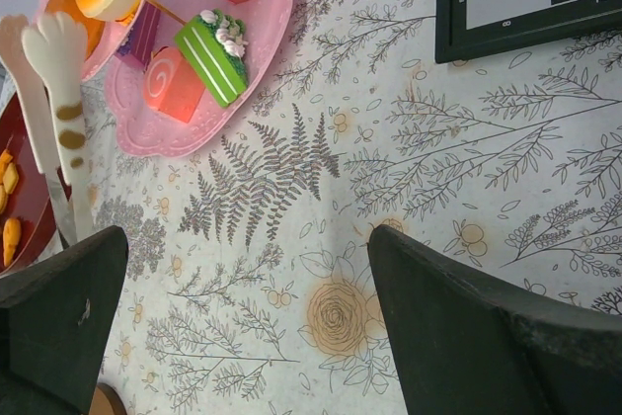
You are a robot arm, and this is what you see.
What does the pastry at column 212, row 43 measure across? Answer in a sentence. It measures about 1.8 inches.
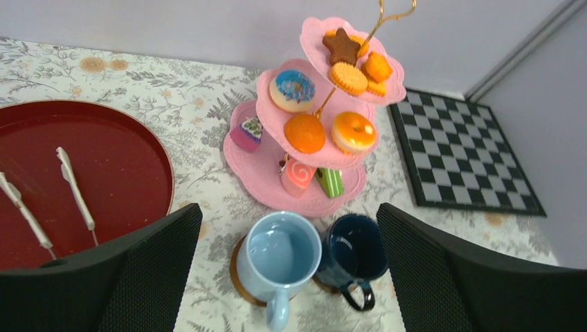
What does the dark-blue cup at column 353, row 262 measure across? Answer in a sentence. It measures about 3.4 inches.
